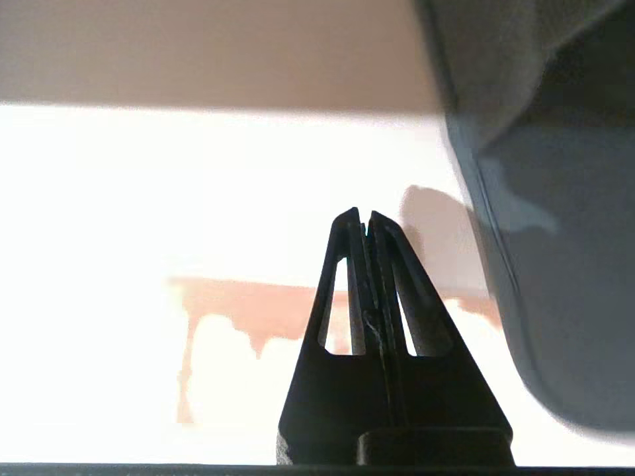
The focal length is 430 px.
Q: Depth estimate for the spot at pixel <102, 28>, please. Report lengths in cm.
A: Maybe 20.1 cm.
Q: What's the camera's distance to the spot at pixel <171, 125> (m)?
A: It's 0.198 m away.
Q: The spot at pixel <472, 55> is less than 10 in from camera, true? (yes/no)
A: yes
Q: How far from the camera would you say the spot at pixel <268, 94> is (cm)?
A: It's about 18.8 cm away.
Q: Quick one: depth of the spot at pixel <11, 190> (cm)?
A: Close to 22.0 cm.
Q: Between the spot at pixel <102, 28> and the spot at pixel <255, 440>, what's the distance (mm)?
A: I get 248 mm.
